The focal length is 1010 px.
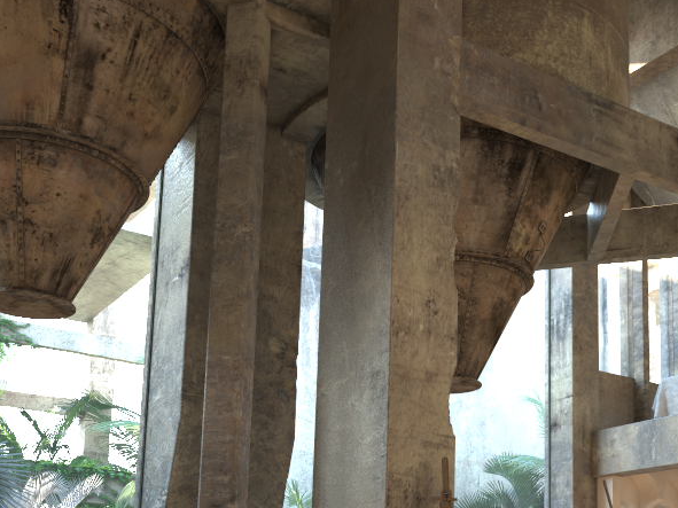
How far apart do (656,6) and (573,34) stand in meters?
5.73

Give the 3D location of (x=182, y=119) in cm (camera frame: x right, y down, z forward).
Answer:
(-148, -124, 1003)

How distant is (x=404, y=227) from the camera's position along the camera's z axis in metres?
7.88

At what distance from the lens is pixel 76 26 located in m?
8.88

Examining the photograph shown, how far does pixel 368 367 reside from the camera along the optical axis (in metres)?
7.68

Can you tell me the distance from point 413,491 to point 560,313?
948 cm

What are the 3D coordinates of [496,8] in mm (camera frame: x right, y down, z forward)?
(1578, -2401, 10805)

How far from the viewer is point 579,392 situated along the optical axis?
1557 cm

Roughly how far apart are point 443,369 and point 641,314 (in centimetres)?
989

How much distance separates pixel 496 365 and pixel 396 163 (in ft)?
175

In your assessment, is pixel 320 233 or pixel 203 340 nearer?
pixel 203 340

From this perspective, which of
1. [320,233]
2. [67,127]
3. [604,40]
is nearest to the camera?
[67,127]

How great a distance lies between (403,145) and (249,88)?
1850 mm

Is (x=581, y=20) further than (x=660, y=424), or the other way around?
(x=660, y=424)

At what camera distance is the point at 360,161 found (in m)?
8.50

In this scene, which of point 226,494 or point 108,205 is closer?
point 226,494

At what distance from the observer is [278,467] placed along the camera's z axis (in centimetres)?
1074

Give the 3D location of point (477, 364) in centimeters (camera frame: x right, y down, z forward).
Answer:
(156, 123, 1133)

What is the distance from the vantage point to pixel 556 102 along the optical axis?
34.4 ft

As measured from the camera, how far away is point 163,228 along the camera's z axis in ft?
38.6

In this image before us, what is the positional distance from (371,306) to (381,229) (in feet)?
1.96

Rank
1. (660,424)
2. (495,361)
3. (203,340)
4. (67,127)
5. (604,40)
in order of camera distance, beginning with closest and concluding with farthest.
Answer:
(67,127)
(203,340)
(604,40)
(660,424)
(495,361)

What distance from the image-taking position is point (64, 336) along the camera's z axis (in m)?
46.5
